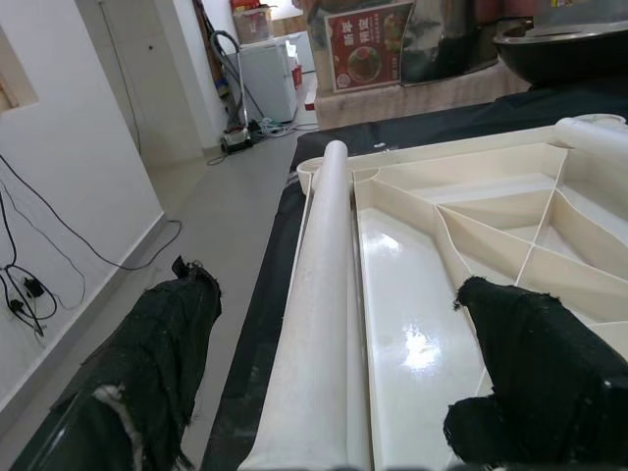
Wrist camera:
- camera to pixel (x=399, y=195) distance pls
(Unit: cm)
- approx. 39.9 cm
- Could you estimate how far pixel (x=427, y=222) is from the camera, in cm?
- approx. 36.9 cm
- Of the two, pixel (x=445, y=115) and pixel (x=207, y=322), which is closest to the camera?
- pixel (x=207, y=322)
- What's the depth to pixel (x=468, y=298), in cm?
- approx. 10.2 cm
